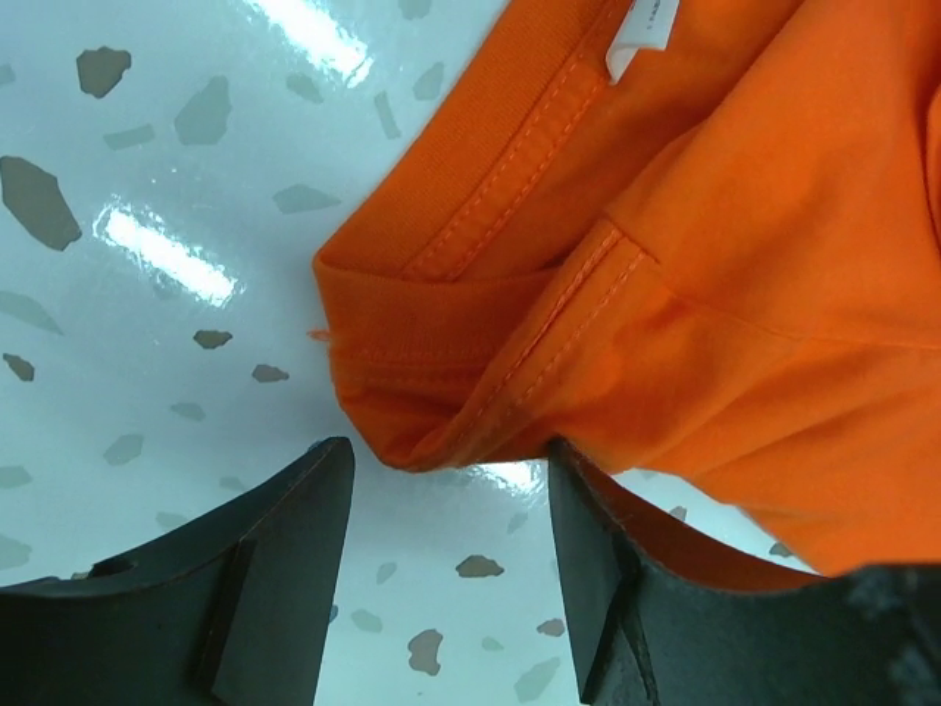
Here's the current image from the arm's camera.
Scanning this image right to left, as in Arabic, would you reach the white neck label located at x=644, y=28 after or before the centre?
Before
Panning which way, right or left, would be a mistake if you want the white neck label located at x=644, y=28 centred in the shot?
Left
